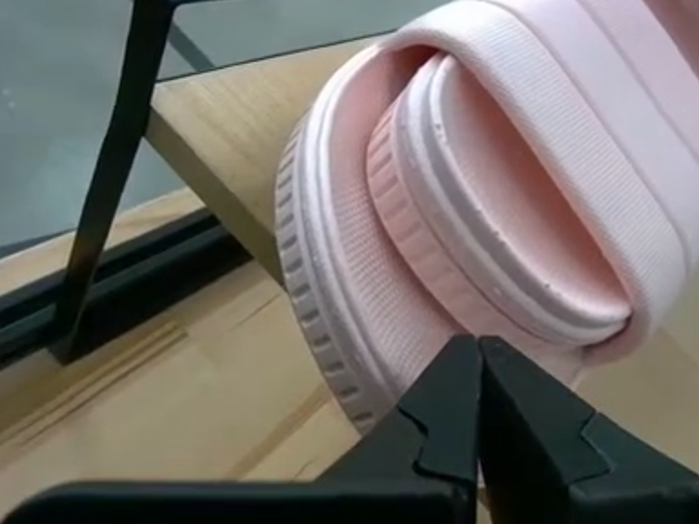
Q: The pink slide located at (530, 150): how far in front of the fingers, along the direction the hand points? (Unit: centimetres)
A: 3.3
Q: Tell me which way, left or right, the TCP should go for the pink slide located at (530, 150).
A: right
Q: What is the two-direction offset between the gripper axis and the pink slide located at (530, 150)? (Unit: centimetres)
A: right 1.1, up 3.5
